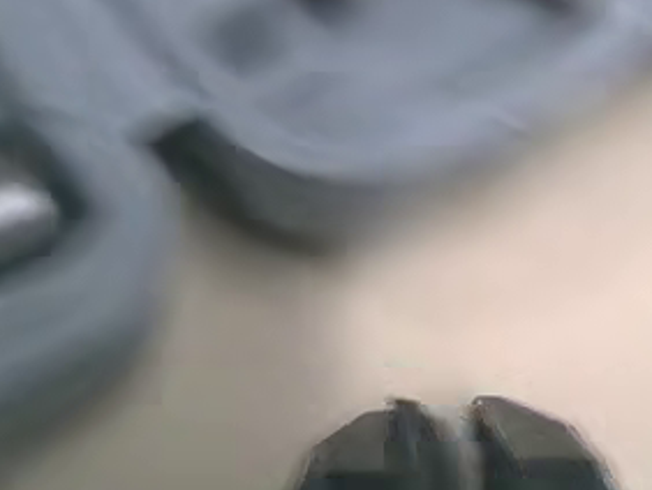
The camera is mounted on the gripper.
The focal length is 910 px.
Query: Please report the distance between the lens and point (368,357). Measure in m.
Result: 0.108 m
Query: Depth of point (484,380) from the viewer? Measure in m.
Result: 0.107 m
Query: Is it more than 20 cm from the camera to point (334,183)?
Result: No
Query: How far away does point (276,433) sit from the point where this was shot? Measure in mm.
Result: 103 mm
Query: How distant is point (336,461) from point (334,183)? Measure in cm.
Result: 3.2 cm
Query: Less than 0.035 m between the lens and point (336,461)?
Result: No
